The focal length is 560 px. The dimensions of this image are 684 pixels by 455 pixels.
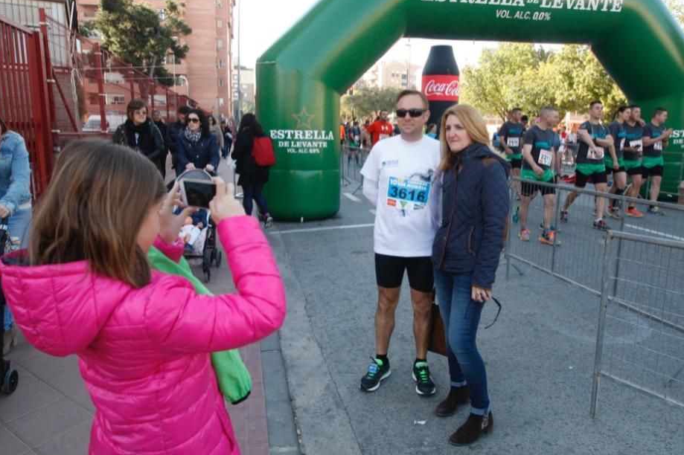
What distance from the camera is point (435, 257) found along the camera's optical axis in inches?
123

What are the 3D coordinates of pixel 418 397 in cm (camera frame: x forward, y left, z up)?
(352, -48, -107)

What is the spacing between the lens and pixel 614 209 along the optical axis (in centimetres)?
613

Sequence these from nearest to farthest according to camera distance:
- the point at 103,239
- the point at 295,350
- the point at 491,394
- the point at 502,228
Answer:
1. the point at 103,239
2. the point at 502,228
3. the point at 491,394
4. the point at 295,350

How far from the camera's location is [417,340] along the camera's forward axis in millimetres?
3570

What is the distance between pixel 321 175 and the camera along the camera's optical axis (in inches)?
342

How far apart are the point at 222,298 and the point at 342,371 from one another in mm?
2617

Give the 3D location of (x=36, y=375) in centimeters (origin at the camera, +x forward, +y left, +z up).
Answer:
(381, 206, -100)

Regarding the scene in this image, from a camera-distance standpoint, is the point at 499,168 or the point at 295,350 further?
the point at 295,350

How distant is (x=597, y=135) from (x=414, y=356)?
6.11 m

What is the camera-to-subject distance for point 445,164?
315cm

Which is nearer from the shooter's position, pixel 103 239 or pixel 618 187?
pixel 103 239

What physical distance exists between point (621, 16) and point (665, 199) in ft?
13.3

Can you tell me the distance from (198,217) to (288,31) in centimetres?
350

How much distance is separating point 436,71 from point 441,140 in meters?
11.8

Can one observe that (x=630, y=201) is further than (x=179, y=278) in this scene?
Yes

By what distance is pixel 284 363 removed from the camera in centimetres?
405

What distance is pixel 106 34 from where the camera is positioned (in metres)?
40.1

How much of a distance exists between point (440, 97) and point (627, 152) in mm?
5761

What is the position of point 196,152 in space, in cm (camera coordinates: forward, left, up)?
(709, 184, 95)

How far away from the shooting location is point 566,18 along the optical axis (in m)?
9.21

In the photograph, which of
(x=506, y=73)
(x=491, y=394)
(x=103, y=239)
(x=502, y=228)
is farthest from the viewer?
(x=506, y=73)

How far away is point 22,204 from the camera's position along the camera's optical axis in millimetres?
4285
